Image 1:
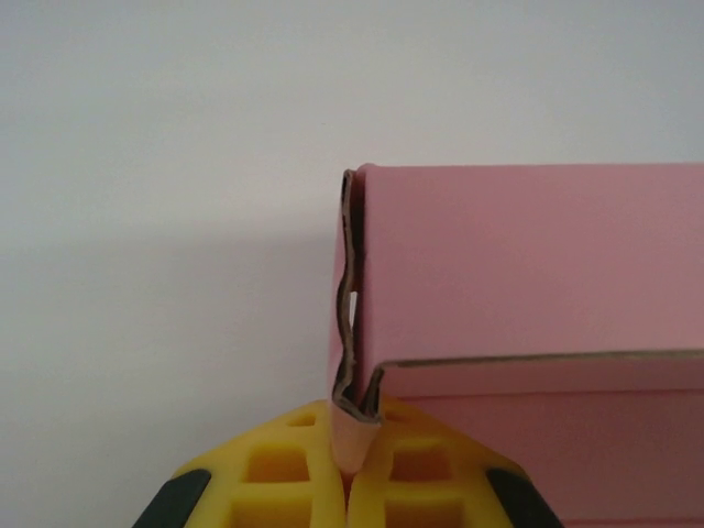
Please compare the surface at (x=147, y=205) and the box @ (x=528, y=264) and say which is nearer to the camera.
box @ (x=528, y=264)
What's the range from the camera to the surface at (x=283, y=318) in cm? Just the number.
16.9
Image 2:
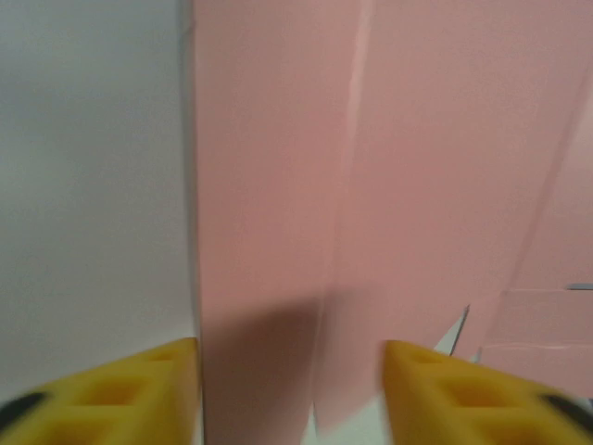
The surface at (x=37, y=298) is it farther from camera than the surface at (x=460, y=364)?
Yes
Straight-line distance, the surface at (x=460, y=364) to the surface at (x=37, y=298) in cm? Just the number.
19.0
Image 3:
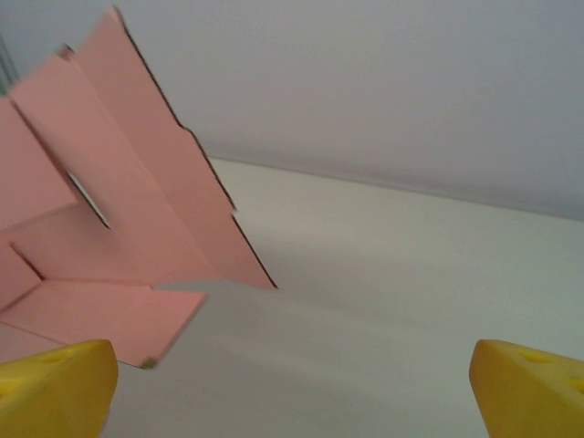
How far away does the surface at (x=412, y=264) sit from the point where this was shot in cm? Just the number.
42.3
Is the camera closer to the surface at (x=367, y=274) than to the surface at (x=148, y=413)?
No
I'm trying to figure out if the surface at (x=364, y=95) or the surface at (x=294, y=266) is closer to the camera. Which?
surface at (x=294, y=266)
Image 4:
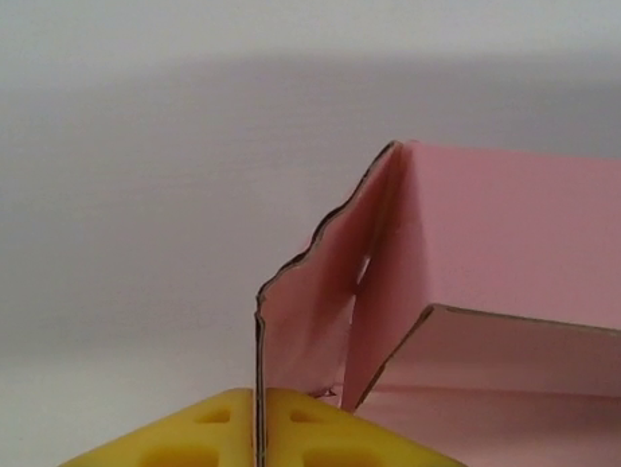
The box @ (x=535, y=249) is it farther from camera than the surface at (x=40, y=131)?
No
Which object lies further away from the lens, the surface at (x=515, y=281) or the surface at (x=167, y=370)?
surface at (x=167, y=370)
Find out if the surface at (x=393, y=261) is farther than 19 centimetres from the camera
No
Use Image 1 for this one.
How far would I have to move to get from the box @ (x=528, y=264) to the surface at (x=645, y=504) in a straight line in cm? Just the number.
12.2
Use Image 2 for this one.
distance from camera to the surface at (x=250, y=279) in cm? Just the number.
8.6
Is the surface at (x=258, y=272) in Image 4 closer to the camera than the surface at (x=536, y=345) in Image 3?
Yes
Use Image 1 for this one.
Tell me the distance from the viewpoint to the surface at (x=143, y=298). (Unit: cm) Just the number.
17.2
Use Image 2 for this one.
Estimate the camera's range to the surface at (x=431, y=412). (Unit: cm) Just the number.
6.2
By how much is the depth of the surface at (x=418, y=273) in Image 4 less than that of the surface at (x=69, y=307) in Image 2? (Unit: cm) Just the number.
9.7
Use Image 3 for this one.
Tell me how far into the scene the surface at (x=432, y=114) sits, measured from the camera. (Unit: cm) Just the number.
52.1
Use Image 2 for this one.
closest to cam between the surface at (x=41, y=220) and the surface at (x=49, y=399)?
surface at (x=49, y=399)
